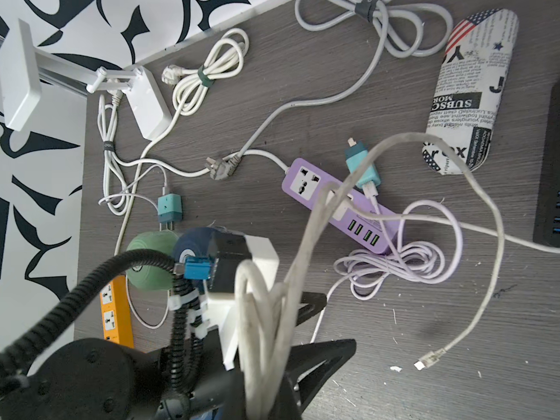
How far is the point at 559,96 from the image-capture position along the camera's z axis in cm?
28.4

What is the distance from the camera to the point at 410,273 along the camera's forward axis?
1.084 feet

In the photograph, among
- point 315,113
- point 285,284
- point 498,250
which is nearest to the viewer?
point 285,284

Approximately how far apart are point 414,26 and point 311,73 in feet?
0.456

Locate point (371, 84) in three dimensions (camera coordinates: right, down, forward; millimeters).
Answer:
(121, -155, 395)

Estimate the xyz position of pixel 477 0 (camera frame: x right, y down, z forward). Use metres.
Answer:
(0.224, -0.221, 0.346)

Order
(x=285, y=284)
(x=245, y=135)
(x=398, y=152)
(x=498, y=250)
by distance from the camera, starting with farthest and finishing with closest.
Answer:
(x=245, y=135), (x=398, y=152), (x=498, y=250), (x=285, y=284)

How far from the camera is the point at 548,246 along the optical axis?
0.939 feet

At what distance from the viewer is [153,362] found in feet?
0.632

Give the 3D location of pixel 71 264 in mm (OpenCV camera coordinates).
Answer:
(-545, 134, 721)

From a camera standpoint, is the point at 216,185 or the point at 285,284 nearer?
the point at 285,284

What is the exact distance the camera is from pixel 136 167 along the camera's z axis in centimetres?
60.8

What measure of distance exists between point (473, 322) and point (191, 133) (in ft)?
1.687

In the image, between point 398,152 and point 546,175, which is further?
point 398,152

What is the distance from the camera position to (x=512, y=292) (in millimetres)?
299

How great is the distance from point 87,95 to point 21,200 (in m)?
0.291

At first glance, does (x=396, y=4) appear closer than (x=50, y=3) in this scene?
Yes

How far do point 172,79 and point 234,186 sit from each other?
24.1 cm

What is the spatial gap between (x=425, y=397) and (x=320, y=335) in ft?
0.437

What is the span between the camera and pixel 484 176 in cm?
32.3

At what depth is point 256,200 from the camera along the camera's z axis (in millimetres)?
464

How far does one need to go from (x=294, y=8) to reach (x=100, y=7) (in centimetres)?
36.1

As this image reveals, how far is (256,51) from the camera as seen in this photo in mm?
498
